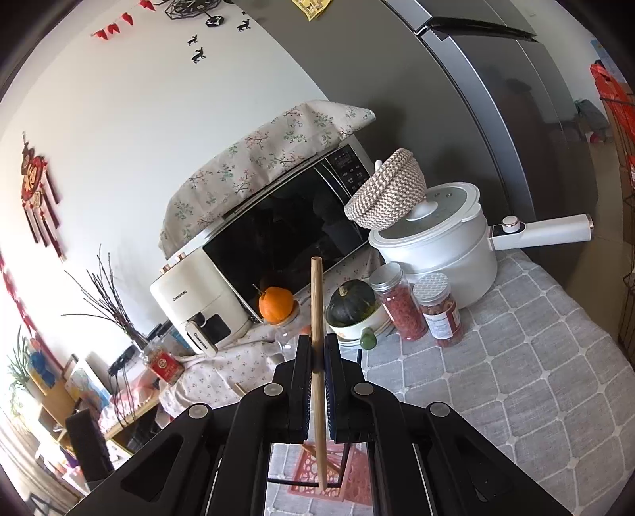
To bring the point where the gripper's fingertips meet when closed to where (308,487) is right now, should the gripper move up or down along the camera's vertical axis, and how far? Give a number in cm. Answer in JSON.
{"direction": "down", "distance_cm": 20.5}

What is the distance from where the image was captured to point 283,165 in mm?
507

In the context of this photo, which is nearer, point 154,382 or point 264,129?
point 264,129

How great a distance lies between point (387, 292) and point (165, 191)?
2.794 feet

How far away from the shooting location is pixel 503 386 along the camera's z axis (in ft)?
0.784

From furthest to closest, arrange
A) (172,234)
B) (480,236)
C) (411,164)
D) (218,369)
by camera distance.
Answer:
(218,369) → (172,234) → (411,164) → (480,236)

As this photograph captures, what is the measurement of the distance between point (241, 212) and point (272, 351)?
0.370 meters

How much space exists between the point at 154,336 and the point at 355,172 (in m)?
0.849

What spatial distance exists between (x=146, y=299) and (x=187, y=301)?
409 millimetres

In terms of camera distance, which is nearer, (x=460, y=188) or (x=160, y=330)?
(x=460, y=188)

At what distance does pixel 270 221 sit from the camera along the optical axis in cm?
55.6

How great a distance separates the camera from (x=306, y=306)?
1.872ft

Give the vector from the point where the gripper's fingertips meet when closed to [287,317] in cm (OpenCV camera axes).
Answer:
(-7.0, 4.6, 38.8)

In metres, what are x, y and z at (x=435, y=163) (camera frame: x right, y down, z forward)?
(0.311, -0.310, 0.552)

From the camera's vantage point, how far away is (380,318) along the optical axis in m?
0.441

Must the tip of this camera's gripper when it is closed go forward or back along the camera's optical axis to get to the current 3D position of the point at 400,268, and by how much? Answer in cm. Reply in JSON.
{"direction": "forward", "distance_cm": 24.6}

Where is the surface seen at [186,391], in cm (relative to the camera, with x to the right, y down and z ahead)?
(-41.9, 35.4, 63.1)

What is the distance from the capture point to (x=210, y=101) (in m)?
0.685

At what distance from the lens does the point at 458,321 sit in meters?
0.341

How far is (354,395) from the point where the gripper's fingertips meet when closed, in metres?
0.059

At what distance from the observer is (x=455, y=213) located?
33.6 centimetres

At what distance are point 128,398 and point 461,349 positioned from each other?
1132 mm

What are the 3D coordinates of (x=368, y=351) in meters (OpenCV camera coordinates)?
(0.099, 0.147, 0.474)

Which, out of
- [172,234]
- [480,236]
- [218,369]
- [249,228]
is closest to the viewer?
[480,236]

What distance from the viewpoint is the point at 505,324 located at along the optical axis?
0.309 metres

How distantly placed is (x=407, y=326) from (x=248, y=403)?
0.388 m

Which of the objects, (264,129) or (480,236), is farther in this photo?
(264,129)
